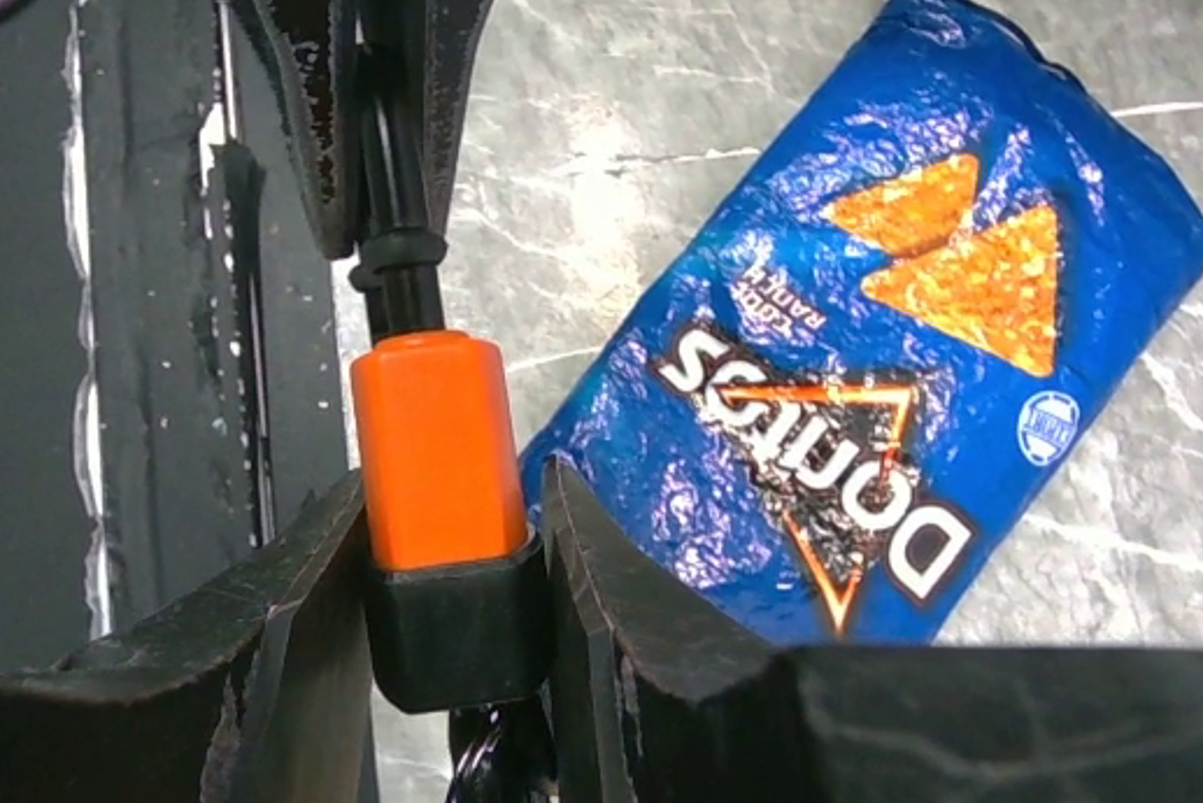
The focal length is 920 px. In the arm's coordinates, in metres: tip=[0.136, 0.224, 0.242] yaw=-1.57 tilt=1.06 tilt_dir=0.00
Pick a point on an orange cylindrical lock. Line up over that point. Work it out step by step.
Orange cylindrical lock: at (436, 459)
Where the gripper would land: (459, 485)
Offset right in the picture ≈ 0.000 m
Offset up in the picture ≈ 0.000 m
Picture right, in the arm's axes = (cos(yaw), sin(yaw)) = (cos(-1.57), sin(-1.57)) = (0.001, -1.000)
Picture up, in the arm's axes = (-sin(yaw), cos(yaw)) = (1.000, 0.001)
Move = offset right · picture right + offset up · picture up = 0.000 · (0.001, -1.000) + 0.000 · (1.000, 0.001) = (0.000, 0.000) m
Goal = tip + move = (0.136, 0.224) + (0.000, 0.000) = (0.136, 0.224) m
Distance to move = √(0.000² + 0.000²) = 0.000 m
Lined up to begin with (within 0.02 m)? 0.000 < 0.02, so yes
